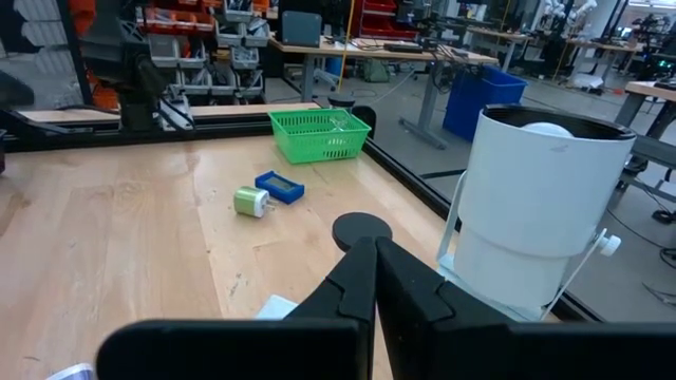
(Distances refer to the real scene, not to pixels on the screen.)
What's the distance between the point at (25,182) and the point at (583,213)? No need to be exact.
About 0.6 metres.
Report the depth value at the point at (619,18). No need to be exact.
4.4 metres from the camera.
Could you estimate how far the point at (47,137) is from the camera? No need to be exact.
Somewhere near 0.5 metres.
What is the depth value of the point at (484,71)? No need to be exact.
Around 2.9 metres.
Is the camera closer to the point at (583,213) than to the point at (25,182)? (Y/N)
Y
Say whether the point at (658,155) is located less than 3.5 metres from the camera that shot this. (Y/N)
Y
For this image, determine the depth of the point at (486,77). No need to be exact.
2.9 metres or so.
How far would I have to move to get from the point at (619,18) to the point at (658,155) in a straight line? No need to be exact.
approx 3.8 metres
